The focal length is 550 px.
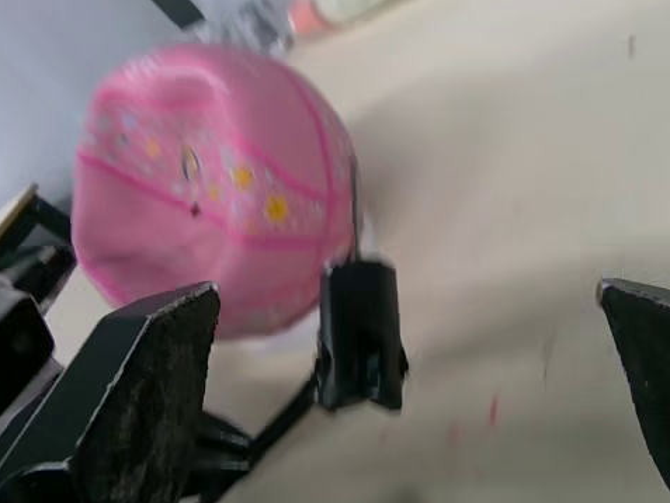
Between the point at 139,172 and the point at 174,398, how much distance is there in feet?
0.786

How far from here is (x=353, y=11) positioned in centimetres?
60.7

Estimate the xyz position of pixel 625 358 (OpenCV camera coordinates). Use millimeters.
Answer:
(51, 19, 93)

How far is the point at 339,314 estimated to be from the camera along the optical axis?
128mm

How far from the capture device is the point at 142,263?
0.289 m

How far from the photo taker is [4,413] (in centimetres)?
21.2

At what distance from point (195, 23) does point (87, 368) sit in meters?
1.101

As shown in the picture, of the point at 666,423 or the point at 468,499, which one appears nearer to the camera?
the point at 666,423

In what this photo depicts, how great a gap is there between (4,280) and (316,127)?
0.478ft

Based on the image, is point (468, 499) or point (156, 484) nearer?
point (156, 484)

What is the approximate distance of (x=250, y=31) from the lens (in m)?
0.708

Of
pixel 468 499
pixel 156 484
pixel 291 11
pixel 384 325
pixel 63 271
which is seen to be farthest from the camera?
pixel 291 11

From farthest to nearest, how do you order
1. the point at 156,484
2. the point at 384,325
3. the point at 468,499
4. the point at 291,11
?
the point at 291,11
the point at 468,499
the point at 384,325
the point at 156,484

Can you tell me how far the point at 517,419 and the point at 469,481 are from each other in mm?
27

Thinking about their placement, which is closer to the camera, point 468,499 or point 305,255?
point 468,499

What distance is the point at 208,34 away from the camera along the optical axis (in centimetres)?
78.0

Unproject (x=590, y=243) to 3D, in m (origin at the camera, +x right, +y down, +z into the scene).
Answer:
(0.100, -0.003, 0.211)

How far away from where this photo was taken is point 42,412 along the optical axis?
61 millimetres

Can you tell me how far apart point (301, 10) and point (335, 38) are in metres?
0.055

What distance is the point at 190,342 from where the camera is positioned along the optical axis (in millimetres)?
86

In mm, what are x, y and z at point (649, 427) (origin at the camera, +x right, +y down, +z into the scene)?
(50, 28, 84)

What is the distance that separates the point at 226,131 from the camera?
0.844 feet
